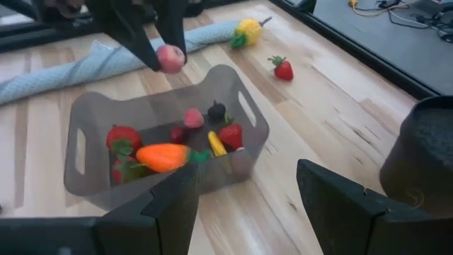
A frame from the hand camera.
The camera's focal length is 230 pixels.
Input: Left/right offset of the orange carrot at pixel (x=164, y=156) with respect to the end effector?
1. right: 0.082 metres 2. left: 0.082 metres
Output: 2.
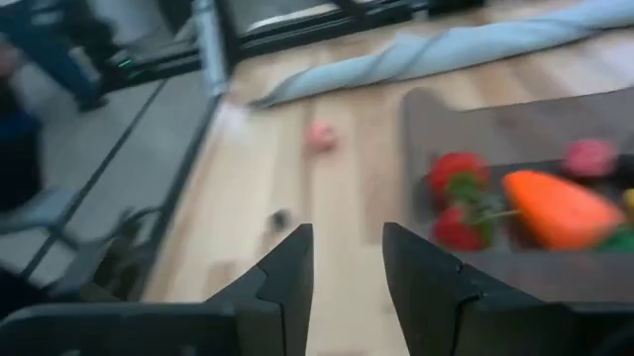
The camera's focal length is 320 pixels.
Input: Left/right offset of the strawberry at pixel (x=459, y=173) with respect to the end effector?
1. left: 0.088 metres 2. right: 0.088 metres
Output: 2.
